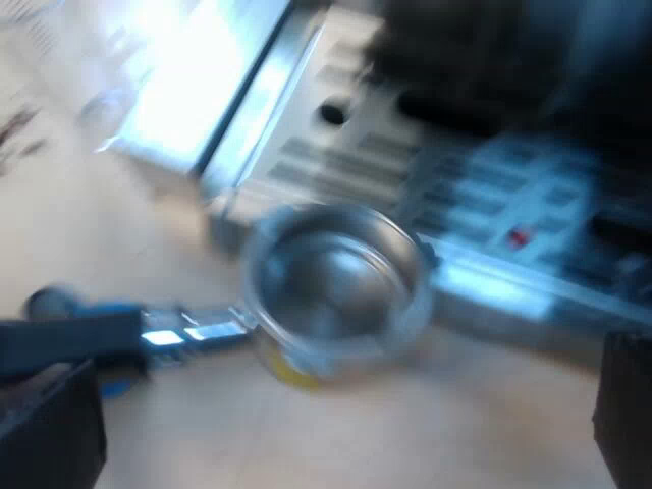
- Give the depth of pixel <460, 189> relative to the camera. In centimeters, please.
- roughly 31.1 centimeters
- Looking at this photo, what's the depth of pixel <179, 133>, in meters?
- roughly 0.341 meters
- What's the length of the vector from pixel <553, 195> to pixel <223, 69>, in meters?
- roughly 0.193 meters
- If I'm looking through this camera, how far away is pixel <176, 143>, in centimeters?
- roughly 33.9 centimeters
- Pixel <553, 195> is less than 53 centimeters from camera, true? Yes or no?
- yes
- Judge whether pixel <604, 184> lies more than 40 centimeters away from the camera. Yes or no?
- no
